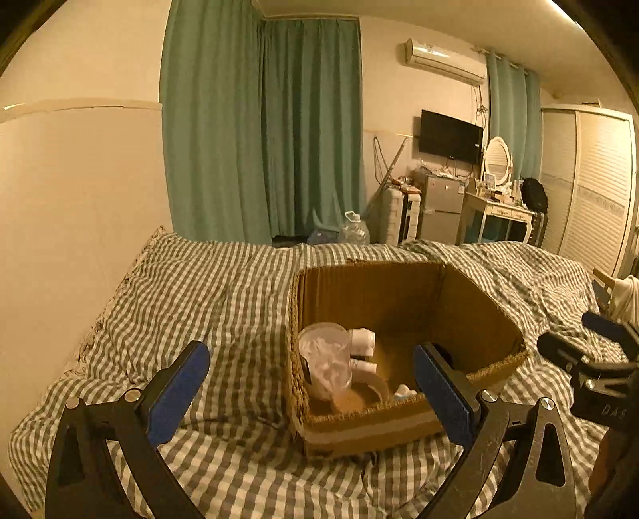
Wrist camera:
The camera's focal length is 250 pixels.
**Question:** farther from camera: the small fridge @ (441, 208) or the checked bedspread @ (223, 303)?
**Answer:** the small fridge

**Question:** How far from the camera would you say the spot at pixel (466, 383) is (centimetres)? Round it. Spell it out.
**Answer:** seven centimetres

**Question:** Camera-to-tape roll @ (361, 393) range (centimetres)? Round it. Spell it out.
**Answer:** thirty-three centimetres

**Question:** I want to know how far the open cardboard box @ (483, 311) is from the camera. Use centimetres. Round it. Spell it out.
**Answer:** twenty-nine centimetres

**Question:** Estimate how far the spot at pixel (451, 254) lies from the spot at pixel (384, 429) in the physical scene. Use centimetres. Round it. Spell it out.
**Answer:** sixty-two centimetres

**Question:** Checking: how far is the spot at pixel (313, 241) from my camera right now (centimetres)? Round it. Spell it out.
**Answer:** two hundred three centimetres

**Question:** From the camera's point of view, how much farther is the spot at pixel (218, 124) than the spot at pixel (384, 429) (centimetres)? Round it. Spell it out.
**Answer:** ninety-eight centimetres

